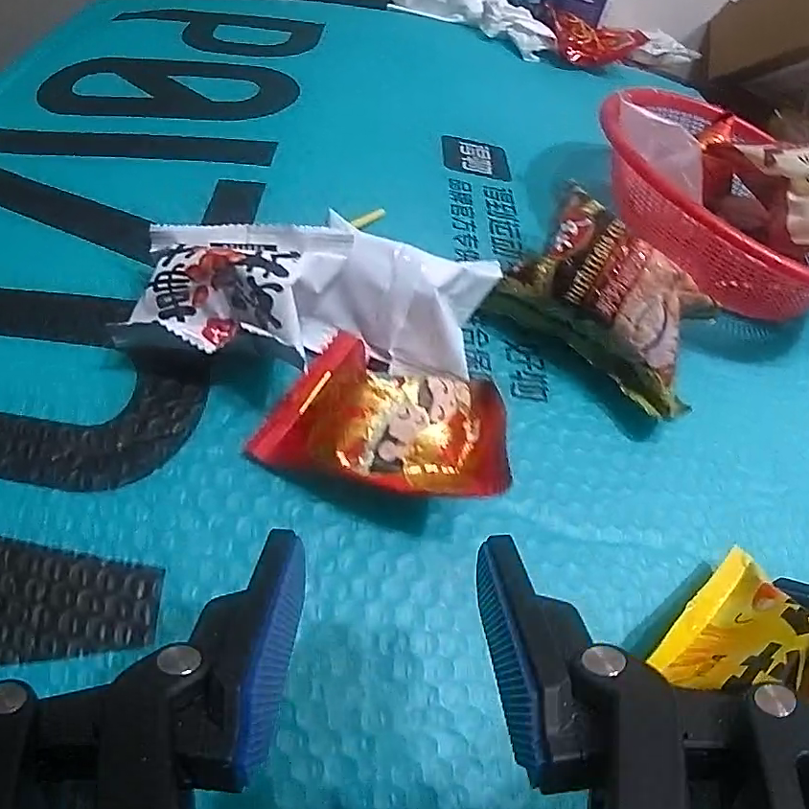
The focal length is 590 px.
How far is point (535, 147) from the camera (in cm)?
32.9
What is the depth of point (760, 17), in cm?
40.0
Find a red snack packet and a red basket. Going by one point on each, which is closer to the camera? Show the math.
Red snack packet: at (422, 430), depth: about 17.0 cm
Red basket: at (751, 279), depth: about 22.9 cm
Compare the depths: 17.0 < 22.9
Closer: red snack packet
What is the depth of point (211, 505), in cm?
17.1
